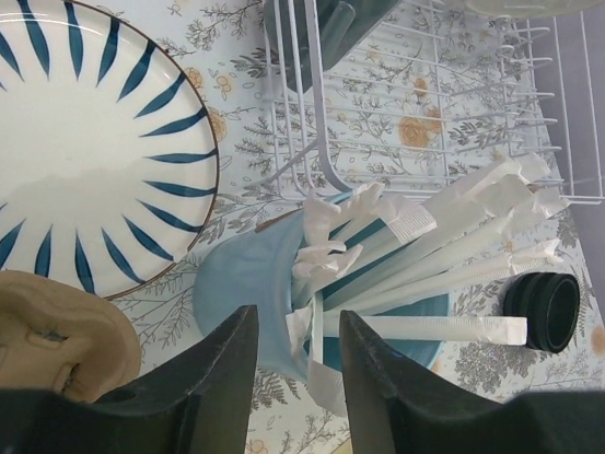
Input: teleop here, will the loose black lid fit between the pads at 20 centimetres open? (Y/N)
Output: Y
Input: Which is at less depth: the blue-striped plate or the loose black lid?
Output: the blue-striped plate
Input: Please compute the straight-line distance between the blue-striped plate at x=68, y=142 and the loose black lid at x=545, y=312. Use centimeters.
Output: 46.7 centimetres
